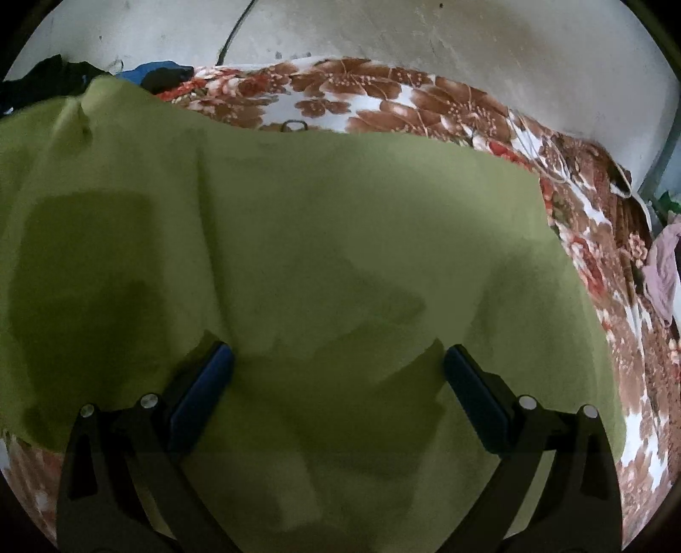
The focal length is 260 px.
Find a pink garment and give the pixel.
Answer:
[664, 272]

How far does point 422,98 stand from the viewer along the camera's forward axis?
36.7 cm

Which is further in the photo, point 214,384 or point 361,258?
point 361,258

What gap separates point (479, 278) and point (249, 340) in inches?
5.86

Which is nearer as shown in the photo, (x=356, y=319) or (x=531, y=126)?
(x=356, y=319)

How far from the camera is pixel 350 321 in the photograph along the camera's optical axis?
13.3 cm

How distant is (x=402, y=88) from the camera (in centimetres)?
37.1

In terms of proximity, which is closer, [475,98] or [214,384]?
[214,384]

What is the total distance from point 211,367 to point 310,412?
51mm

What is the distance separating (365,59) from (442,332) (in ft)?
1.72

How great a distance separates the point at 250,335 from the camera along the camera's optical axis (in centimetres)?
12.0

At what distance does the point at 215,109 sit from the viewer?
32.2 centimetres

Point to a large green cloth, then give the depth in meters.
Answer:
(324, 238), 0.148 meters

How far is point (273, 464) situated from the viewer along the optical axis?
9.5 cm

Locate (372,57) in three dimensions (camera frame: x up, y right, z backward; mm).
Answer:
(445, 67, -387)

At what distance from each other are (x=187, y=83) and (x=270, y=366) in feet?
1.85

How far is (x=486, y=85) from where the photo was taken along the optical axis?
0.39 m

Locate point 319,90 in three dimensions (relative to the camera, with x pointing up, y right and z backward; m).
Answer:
(0.328, -0.037, -0.374)

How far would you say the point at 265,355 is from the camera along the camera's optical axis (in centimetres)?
11.8
